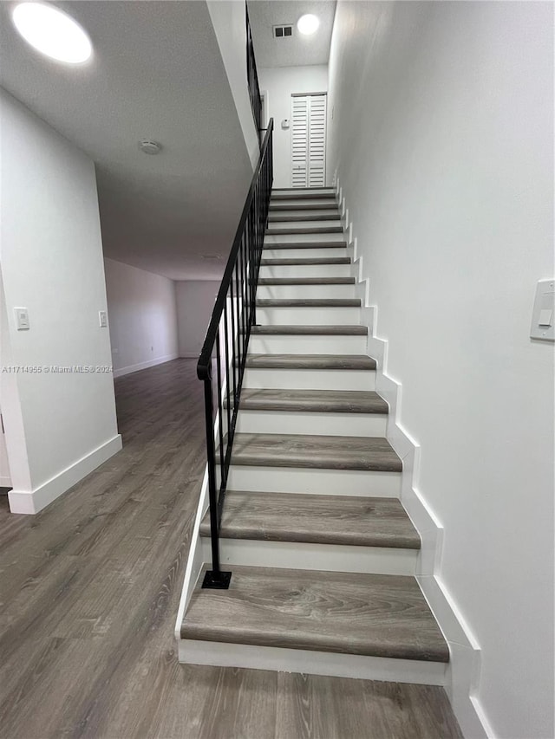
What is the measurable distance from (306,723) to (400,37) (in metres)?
2.73

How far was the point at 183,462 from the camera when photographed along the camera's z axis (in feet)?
8.20

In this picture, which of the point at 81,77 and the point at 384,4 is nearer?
the point at 81,77

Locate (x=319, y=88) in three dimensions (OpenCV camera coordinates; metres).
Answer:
(0.64, -4.29, 4.64)

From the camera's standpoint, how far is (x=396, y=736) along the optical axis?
2.77 feet

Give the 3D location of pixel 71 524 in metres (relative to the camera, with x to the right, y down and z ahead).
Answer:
(-1.19, 0.90, 1.75)

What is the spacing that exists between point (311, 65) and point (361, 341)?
5115 mm

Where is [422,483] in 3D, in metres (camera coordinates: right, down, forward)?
(0.57, 0.45, 1.19)

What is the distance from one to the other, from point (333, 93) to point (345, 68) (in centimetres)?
103

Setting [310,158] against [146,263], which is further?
[146,263]

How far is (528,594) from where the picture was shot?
0.67 meters

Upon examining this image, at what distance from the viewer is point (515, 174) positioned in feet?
2.31

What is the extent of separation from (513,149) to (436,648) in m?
1.40

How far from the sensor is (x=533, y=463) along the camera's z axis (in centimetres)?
66

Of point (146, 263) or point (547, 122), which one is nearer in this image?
point (547, 122)

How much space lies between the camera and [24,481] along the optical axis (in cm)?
184

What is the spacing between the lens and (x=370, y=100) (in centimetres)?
205

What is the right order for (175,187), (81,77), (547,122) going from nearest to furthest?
(547,122) < (81,77) < (175,187)

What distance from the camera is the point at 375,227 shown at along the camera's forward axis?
1942 millimetres

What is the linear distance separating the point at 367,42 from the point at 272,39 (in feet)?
10.5

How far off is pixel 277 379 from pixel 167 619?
1.25 m

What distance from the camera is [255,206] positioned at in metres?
2.45

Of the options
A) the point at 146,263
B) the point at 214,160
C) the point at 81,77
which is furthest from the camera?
the point at 146,263
